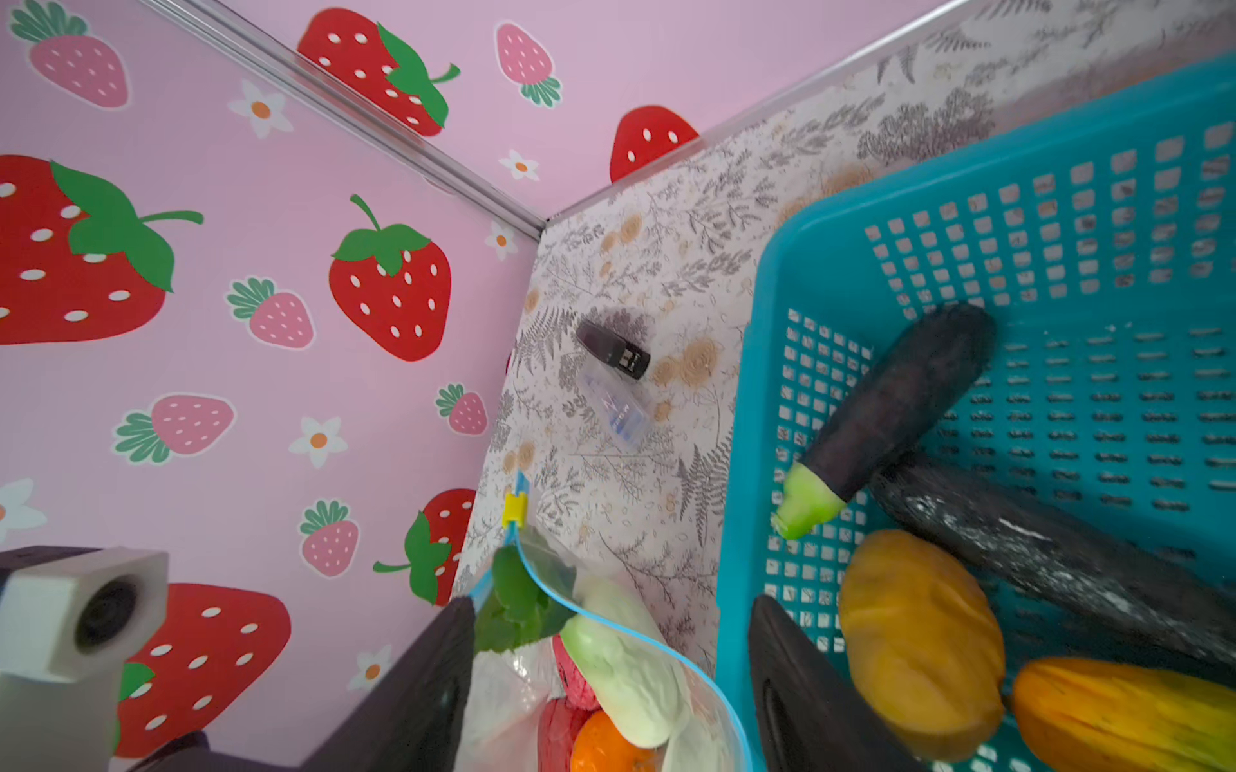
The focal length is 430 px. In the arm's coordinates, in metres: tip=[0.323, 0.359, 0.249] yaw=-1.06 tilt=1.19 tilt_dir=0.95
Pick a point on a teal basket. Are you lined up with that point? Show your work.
Teal basket: pixel (1070, 226)
Where the gripper would land if it went straight down: (876, 632)
Gap right in the picture ≈ 0.122 m
Gap up in the picture ≈ 0.142 m
Picture right, in the arm's axes = (cos(yaw), sin(yaw)) = (cos(-1.06), sin(-1.06)) = (0.489, -0.872)
Picture up, in the arm's axes = (-sin(yaw), cos(yaw)) = (0.872, 0.489)
Move = gap right × picture right + gap up × picture up = 0.122 × (0.489, -0.872) + 0.142 × (0.872, 0.489) = (0.183, -0.037) m
Target = tip + move = (0.323, 0.359) + (0.183, -0.037) = (0.506, 0.322) m
Length of the move = √(0.183² + (-0.037)²) = 0.187 m
Lined up (within 0.02 m)? 0.187 ≥ 0.02, so no
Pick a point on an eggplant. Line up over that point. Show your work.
Eggplant: pixel (937, 358)
Where the gripper would land if it went straight down: (876, 632)
Gap right in the picture ≈ 0.060 m
Gap up in the picture ≈ 0.114 m
Picture right, in the arm's axes = (cos(yaw), sin(yaw)) = (cos(-1.06), sin(-1.06)) = (0.489, -0.872)
Picture up, in the arm's axes = (-sin(yaw), cos(yaw)) = (0.872, 0.489)
Move = gap right × picture right + gap up × picture up = 0.060 × (0.489, -0.872) + 0.114 × (0.872, 0.489) = (0.129, 0.003) m
Target = tip + move = (0.323, 0.359) + (0.129, 0.003) = (0.452, 0.362) m
Length of the move = √(0.129² + 0.003²) = 0.129 m
Lined up already (within 0.02 m)? 0.129 ≥ 0.02, so no
